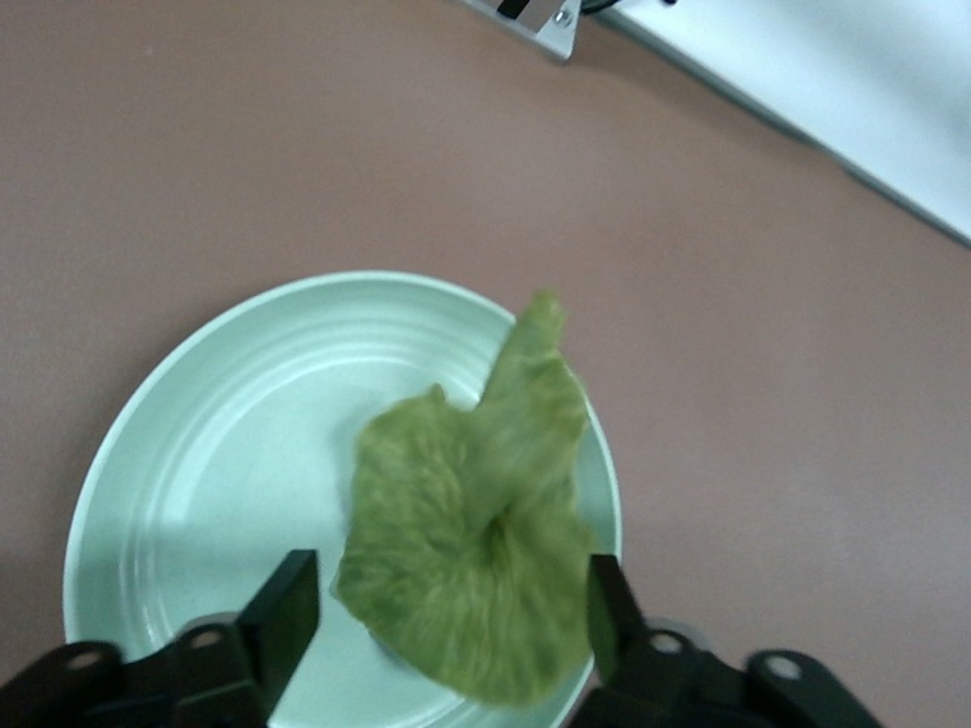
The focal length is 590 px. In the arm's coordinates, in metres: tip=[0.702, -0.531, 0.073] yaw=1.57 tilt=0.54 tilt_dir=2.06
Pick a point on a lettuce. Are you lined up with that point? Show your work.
Lettuce: pixel (463, 569)
Spot straight below the gripper: (404, 570)
Offset right in the image ≈ 0.019 m
Offset up in the image ≈ 0.000 m
Image right, in the arm's axes = (cos(yaw), sin(yaw)) = (cos(1.57), sin(1.57)) = (0.001, 1.000)
Image up, in the arm's axes = (-sin(yaw), cos(yaw)) = (-1.000, 0.001)
Move = offset right · image right + offset up · image up = 0.019 · (0.001, 1.000) + 0.000 · (-1.000, 0.001) = (0.000, 0.019) m
Goal = tip + move = (0.702, -0.531) + (0.000, 0.019) = (0.702, -0.512) m
Distance to move = √(0.000² + 0.019²) = 0.019 m
Lined up (within 0.02 m)? 0.019 < 0.02, so yes
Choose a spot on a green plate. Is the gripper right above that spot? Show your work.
Green plate: pixel (220, 473)
Spot straight below the gripper: (404, 570)
Offset right in the image ≈ -0.058 m
Offset up in the image ≈ 0.034 m
Image right, in the arm's axes = (cos(yaw), sin(yaw)) = (cos(1.57), sin(1.57)) = (0.001, 1.000)
Image up, in the arm's axes = (-sin(yaw), cos(yaw)) = (-1.000, 0.001)
Move = offset right · image right + offset up · image up = -0.058 · (0.001, 1.000) + 0.034 · (-1.000, 0.001) = (-0.034, -0.058) m
Goal = tip + move = (0.702, -0.531) + (-0.034, -0.058) = (0.668, -0.589) m
Distance to move = √((-0.034)² + (-0.058)²) = 0.067 m
Lined up (within 0.02 m)? 0.067 ≥ 0.02, so no
